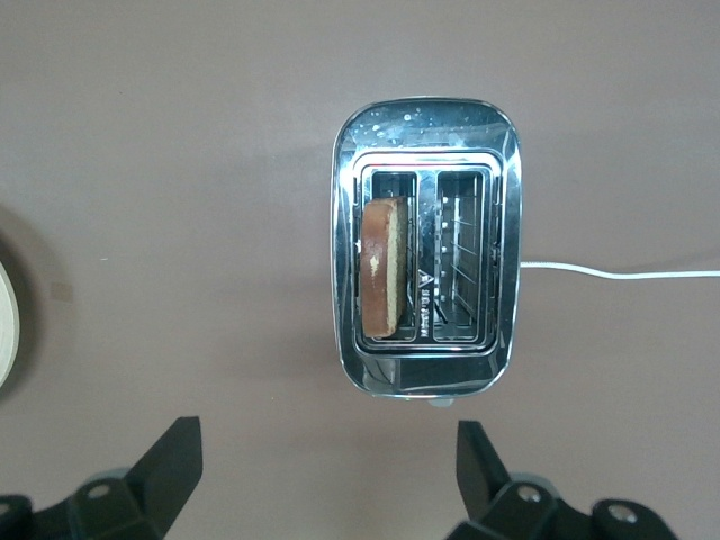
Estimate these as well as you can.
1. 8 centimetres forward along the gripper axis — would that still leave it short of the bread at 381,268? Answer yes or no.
yes
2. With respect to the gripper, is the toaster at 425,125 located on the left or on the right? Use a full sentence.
To bring the tool in line with the toaster at 425,125, nudge it right.
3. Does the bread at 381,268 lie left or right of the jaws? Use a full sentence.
From the hand's current position, the bread at 381,268 is to the right.
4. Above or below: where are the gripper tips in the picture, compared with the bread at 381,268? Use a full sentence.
The gripper tips appear below the bread at 381,268 in the picture.
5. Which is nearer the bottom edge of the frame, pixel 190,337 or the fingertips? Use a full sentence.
The fingertips are closer to the bottom edge than pixel 190,337.
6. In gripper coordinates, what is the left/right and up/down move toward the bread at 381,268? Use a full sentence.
Aligning the claw with the bread at 381,268 in the gripper frame takes 2.5 centimetres right and 4.5 centimetres up.
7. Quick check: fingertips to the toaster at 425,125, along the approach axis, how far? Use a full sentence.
Moving straight along its axis, the tool tip reaches the level of the toaster at 425,125 after 19.1 centimetres.
